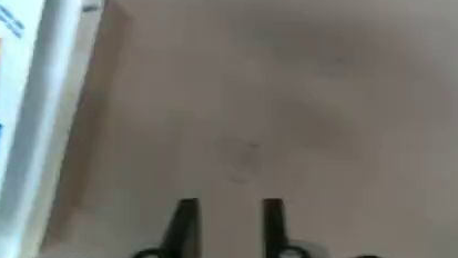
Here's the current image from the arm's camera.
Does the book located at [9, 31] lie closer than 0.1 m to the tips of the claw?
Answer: no
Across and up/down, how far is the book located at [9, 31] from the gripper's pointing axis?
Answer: 0.178 m to the left; 0.061 m up
